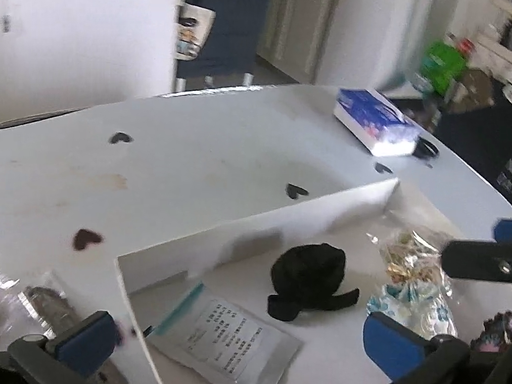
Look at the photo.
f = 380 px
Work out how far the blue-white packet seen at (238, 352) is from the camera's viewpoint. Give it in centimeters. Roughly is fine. It's roughly 27 cm from the lens.
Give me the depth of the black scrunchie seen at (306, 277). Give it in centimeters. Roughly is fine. I'd say 29 cm.
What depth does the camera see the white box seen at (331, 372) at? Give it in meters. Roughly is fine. 0.27 m.
